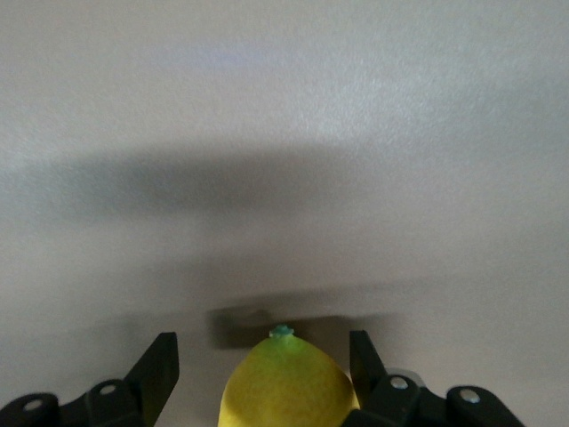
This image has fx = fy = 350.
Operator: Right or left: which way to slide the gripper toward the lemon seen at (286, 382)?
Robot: Right.
